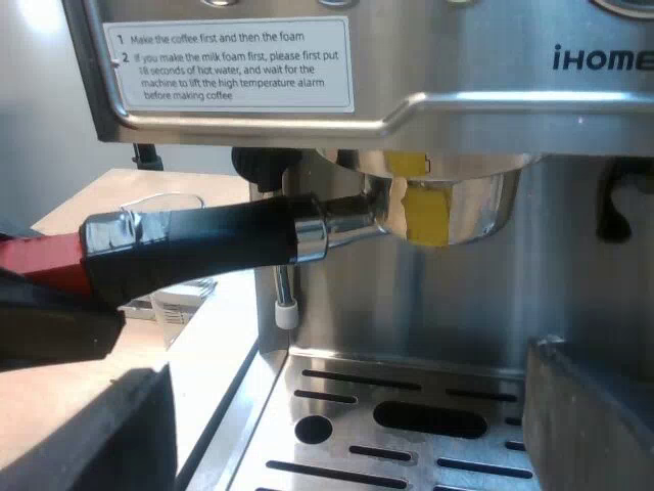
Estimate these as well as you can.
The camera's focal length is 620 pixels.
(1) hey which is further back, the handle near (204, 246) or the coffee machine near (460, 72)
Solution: the handle
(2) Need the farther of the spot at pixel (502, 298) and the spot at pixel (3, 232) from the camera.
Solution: the spot at pixel (502, 298)
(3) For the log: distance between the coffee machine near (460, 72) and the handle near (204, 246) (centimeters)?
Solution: 11.2 cm
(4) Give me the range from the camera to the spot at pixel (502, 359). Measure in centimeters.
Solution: 33.6 cm
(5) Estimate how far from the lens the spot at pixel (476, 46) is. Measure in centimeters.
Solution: 15.7 cm
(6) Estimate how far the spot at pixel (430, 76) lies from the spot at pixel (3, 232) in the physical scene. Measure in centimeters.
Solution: 15.6 cm
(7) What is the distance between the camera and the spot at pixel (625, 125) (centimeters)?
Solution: 15.8 cm
